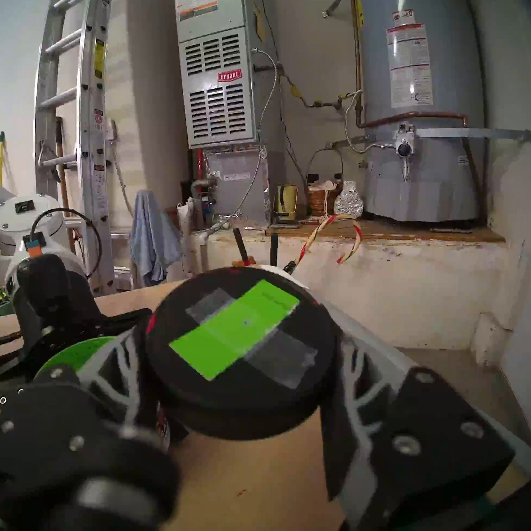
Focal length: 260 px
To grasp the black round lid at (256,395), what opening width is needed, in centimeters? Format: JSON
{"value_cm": 6.4}
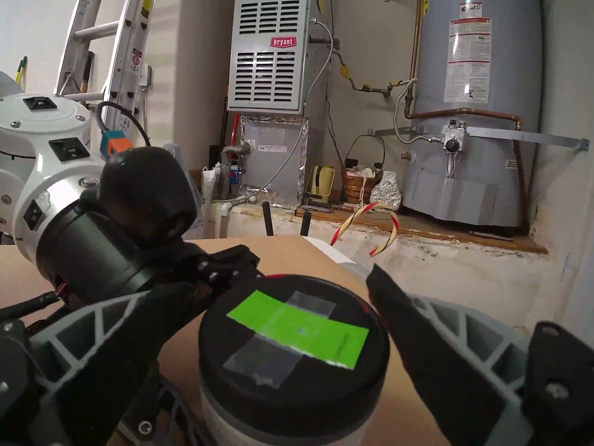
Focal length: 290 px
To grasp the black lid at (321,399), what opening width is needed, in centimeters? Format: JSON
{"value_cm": 6.3}
